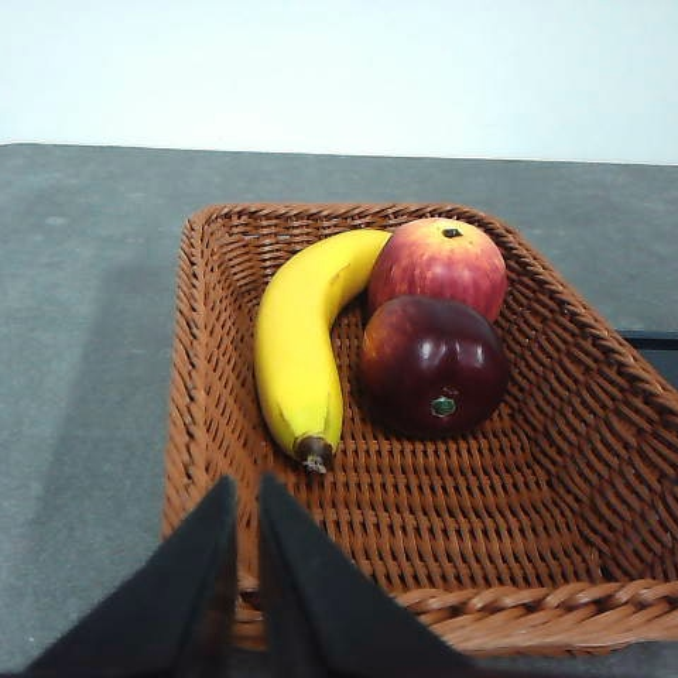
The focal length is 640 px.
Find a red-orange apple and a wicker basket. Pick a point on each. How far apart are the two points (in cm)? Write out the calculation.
Red-orange apple: at (432, 257), depth ≈ 31.9 cm
Wicker basket: at (530, 533), depth ≈ 25.4 cm
Offset in the image plane ≈ 11.9 cm
Depth offset = 31.9 − 25.4 = 6.5 cm
Total distance = √(offset in the image plane² + depth offset²) = √(11.9² + 6.5²) = 13.6 cm
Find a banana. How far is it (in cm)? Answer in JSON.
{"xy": [298, 382], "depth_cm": 27.2}
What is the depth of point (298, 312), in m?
0.314
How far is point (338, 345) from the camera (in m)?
0.362
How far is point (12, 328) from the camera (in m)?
0.382
